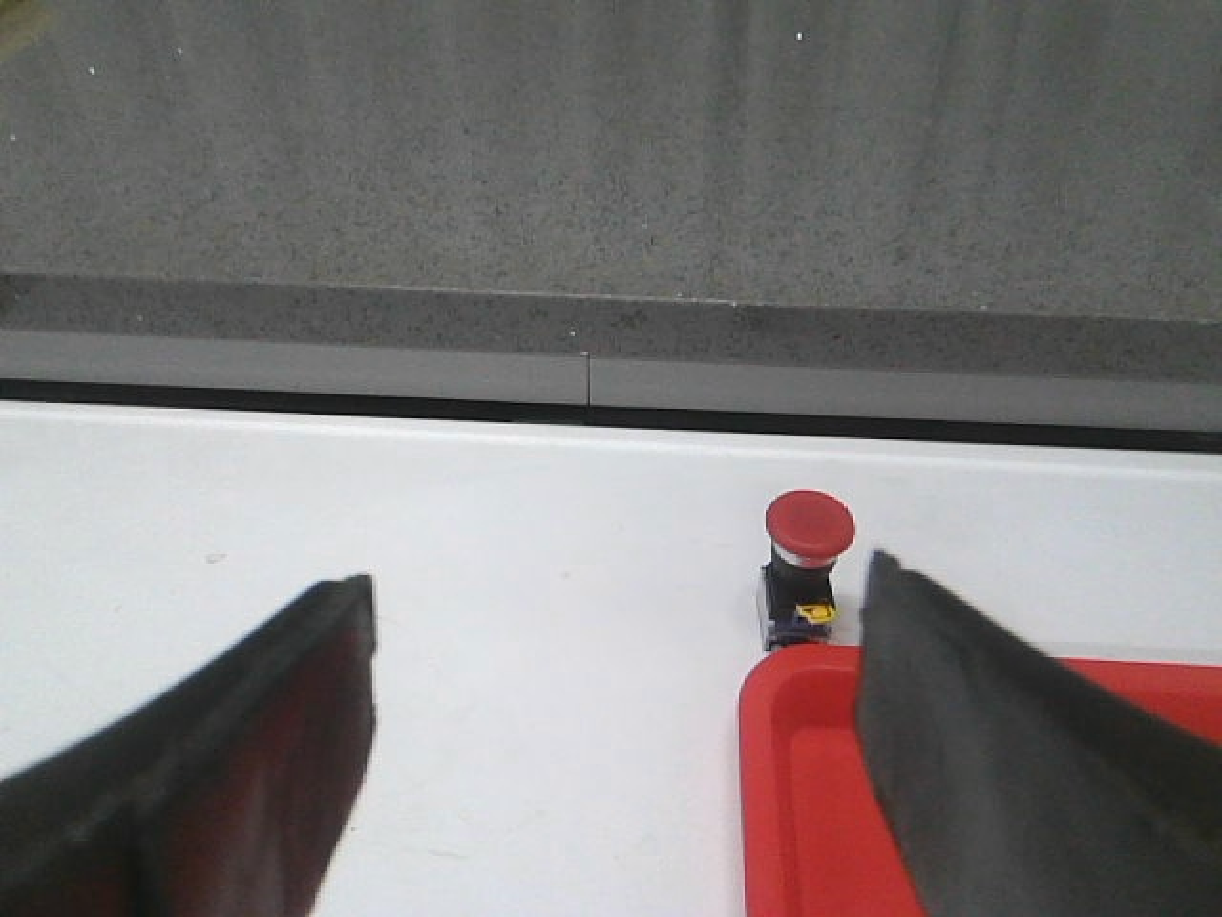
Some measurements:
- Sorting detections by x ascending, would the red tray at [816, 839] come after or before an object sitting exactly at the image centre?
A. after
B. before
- A. after
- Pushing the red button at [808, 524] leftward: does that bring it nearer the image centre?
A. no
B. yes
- B. yes
